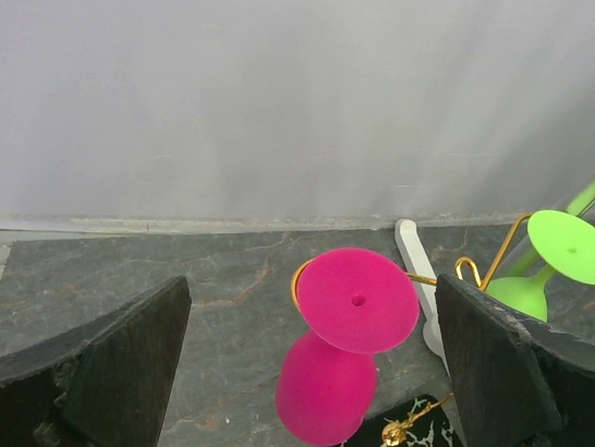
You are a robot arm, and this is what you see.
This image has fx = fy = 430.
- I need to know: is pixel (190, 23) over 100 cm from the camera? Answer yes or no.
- No
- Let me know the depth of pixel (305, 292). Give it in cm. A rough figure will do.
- Approx. 26 cm
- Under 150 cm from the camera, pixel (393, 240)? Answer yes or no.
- Yes
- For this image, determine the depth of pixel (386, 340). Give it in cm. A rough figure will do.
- Approx. 24 cm
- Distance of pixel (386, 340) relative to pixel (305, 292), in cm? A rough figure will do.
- Approx. 6 cm
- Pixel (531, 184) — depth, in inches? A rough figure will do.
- Approx. 26 in
